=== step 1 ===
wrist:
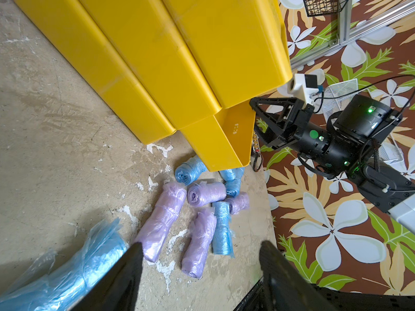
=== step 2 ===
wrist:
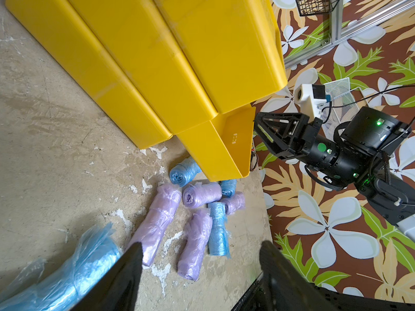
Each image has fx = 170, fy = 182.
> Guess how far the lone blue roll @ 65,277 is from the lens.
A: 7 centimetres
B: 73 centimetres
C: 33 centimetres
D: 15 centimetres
D: 15 centimetres
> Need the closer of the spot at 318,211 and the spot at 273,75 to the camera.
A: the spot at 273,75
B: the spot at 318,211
A: the spot at 273,75
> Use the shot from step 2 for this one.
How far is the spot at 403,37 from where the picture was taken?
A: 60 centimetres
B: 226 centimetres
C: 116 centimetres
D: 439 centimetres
A: 60 centimetres
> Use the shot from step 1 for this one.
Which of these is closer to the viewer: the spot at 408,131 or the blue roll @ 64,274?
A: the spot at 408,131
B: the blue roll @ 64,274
B: the blue roll @ 64,274
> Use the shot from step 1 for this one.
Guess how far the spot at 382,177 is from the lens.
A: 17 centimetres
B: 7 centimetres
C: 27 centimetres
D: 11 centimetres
C: 27 centimetres
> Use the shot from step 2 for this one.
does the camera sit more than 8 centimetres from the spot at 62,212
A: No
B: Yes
B: Yes
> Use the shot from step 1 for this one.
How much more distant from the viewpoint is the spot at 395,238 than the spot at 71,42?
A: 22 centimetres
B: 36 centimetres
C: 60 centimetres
B: 36 centimetres
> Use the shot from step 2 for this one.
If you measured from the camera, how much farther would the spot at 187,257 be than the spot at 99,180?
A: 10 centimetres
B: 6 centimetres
B: 6 centimetres
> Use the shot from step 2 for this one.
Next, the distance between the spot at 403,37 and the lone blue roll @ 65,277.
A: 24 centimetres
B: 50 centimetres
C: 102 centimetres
C: 102 centimetres
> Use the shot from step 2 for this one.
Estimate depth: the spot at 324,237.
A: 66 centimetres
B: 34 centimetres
A: 66 centimetres
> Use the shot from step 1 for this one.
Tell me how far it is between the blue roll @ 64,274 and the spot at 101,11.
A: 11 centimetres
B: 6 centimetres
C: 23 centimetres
C: 23 centimetres
